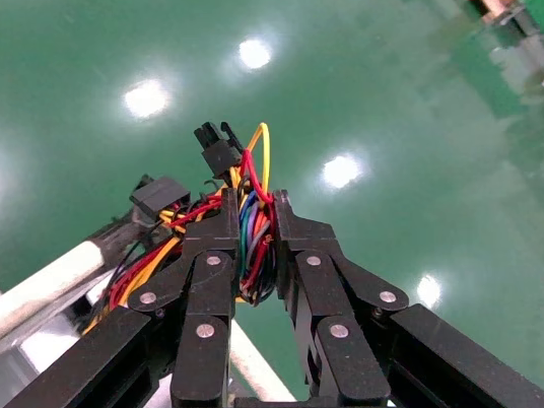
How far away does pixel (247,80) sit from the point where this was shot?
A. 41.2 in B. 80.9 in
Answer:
B
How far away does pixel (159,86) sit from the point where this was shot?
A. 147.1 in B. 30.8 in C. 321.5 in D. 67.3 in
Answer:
D
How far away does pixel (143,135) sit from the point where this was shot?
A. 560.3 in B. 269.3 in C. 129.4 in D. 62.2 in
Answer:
D
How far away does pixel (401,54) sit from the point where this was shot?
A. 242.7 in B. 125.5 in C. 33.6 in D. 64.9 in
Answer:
B
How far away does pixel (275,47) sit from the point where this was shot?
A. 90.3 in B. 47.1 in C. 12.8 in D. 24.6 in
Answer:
A
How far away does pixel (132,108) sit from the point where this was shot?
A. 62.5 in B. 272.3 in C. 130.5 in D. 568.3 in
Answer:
A
